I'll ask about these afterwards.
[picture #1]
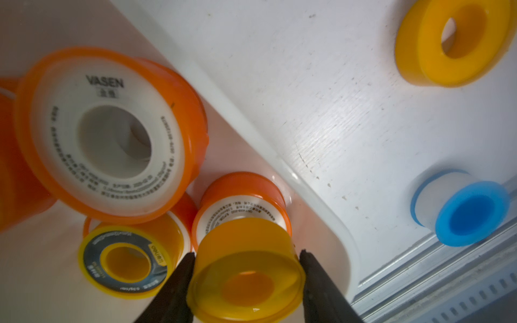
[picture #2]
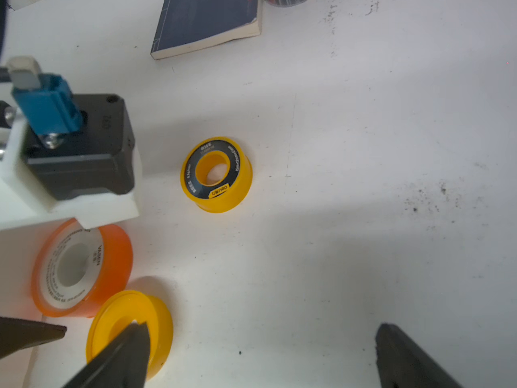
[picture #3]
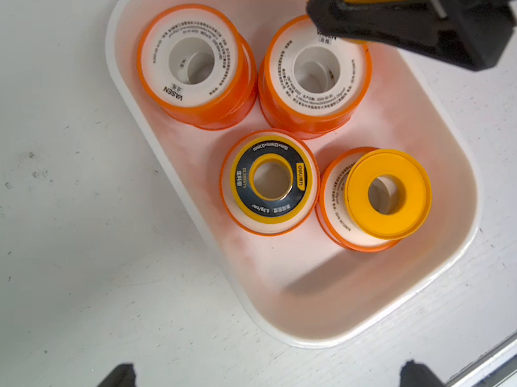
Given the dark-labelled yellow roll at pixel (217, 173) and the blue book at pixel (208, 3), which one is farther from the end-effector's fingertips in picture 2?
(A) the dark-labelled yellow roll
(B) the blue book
B

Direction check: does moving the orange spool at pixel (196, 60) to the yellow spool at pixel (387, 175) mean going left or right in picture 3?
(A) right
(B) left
A

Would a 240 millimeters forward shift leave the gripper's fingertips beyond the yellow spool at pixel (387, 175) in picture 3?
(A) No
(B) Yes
B

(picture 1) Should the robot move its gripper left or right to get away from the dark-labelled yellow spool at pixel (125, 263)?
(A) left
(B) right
B

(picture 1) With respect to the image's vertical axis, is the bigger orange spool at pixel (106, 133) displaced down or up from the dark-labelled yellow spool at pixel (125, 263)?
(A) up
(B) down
A

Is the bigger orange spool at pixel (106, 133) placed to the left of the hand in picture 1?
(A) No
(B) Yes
B

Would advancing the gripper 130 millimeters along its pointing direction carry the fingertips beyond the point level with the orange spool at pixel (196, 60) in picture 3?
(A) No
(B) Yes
A

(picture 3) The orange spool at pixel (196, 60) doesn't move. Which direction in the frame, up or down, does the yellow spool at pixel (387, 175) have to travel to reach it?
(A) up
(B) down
A

